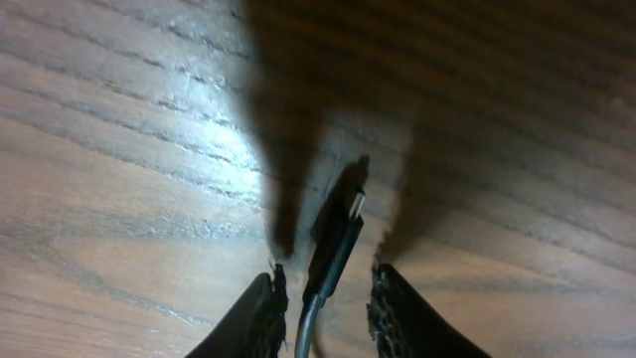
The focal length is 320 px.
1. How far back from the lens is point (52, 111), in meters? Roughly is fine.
0.07 m.
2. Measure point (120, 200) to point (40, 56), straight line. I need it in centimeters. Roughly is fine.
4 cm.
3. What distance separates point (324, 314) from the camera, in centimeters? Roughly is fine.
12 cm.
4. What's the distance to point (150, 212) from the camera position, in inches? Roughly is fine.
4 in.
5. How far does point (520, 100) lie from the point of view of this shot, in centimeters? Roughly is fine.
7 cm.
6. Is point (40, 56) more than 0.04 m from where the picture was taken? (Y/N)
Y.
